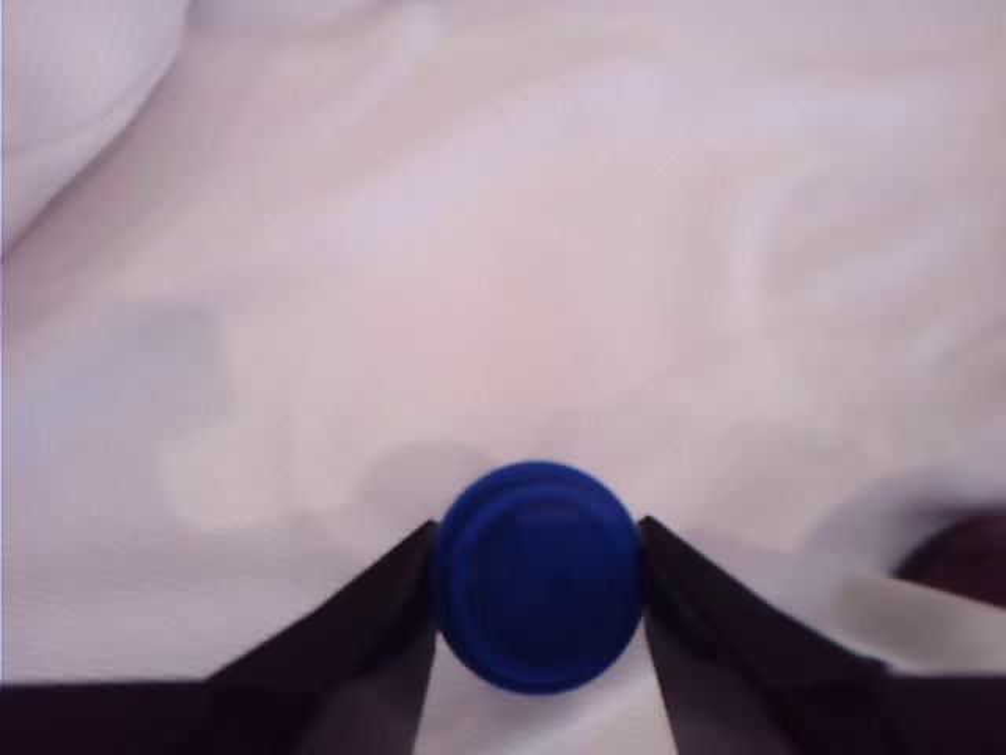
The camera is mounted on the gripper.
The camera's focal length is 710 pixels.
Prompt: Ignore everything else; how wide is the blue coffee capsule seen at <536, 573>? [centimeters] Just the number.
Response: 3.2

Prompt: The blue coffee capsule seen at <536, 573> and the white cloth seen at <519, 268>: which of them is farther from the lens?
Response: white cloth

